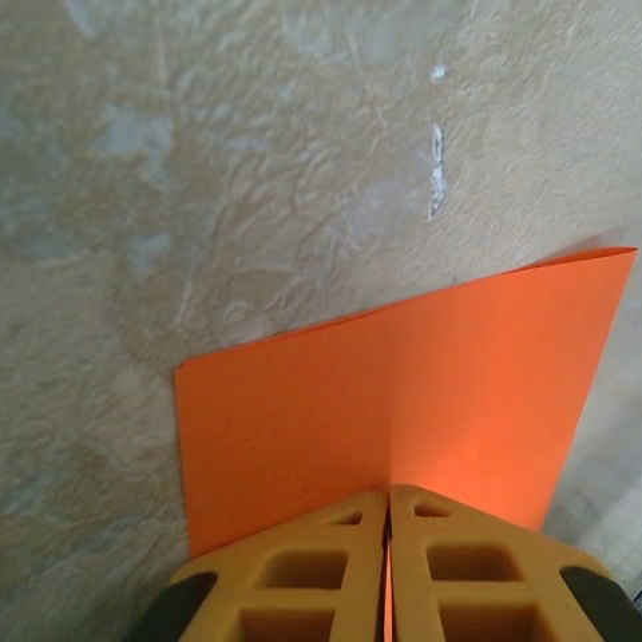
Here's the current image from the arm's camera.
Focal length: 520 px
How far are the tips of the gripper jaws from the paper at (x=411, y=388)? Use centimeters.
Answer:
2.6
